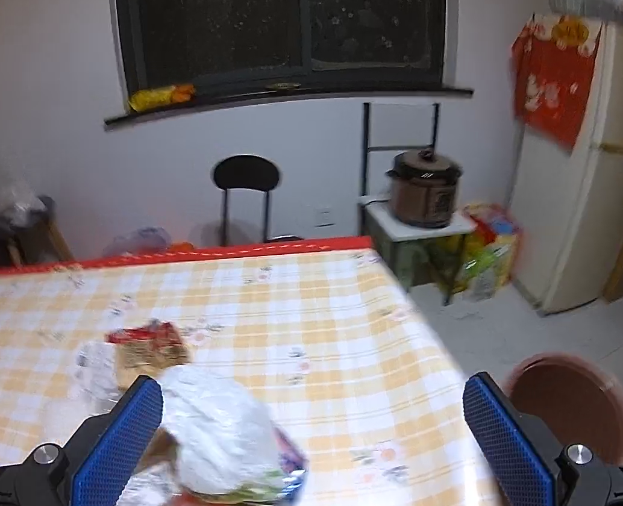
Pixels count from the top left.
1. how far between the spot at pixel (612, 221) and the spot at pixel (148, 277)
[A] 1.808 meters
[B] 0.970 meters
A
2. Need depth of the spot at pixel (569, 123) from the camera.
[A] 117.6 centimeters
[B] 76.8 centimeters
A
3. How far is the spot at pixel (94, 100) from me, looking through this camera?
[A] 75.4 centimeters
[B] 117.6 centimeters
B
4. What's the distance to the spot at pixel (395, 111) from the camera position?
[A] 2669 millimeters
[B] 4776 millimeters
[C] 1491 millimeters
C
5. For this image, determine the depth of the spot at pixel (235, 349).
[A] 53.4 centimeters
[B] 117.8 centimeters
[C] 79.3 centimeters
A
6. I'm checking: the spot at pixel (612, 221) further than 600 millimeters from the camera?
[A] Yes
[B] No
A
